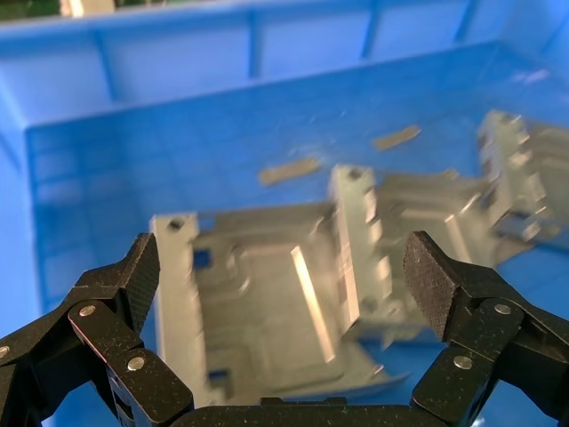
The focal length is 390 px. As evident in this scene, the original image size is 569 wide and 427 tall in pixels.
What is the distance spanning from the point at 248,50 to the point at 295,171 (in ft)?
0.391

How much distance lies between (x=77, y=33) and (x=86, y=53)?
16 millimetres

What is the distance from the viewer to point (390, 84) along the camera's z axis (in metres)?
0.388

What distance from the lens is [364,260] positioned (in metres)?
0.234

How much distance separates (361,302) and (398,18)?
292mm

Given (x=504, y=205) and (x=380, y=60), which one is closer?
(x=504, y=205)

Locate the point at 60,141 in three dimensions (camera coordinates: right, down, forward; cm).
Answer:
(-17.9, -5.7, 29.5)

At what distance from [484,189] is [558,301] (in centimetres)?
8.8

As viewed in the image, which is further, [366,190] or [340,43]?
[340,43]

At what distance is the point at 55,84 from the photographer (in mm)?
288

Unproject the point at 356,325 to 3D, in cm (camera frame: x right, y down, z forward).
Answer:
(3.9, 6.2, 21.7)

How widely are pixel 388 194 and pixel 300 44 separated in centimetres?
16.7

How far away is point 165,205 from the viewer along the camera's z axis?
0.272 metres

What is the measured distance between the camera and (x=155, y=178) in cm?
28.6

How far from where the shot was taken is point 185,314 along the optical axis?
20.5 cm

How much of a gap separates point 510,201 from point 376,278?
12.0cm

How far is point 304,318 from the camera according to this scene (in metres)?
0.229

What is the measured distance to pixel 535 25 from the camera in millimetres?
429

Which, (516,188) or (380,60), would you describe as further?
(380,60)

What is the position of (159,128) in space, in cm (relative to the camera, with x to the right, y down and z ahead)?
(-10.5, -7.1, 31.7)

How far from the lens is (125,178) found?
28.2 cm
